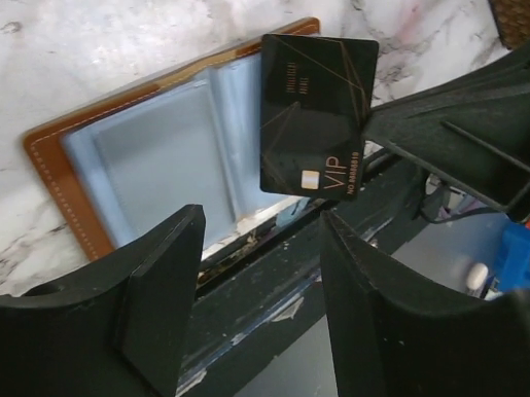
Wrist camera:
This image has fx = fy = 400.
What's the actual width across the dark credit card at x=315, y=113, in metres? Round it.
0.05 m
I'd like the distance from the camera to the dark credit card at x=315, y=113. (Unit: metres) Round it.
0.20 m, roughly.
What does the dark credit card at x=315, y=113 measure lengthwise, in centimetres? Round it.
Best guess, 8 cm.
